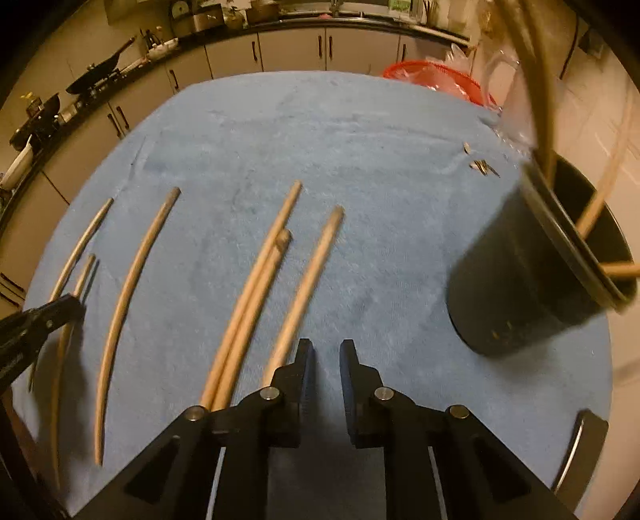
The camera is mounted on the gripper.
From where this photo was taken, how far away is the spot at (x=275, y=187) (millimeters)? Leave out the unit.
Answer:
175
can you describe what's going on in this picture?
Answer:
a round table covered in blue cloth has several thin wooden sticks lying on it, with a dark bucket holding more sticks off to the right. black gripper fingers reach in from the bottom edge. behind the table there's a kitchen counter with pale cabinets and some cookware.
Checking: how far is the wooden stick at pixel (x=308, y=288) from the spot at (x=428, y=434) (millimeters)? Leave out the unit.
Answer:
98
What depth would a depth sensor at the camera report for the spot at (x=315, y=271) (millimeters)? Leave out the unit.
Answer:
143
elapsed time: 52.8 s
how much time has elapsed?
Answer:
52.8 s
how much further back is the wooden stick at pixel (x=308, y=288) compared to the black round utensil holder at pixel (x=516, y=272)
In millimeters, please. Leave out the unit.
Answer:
64
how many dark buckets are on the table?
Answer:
there's one dark bucket.
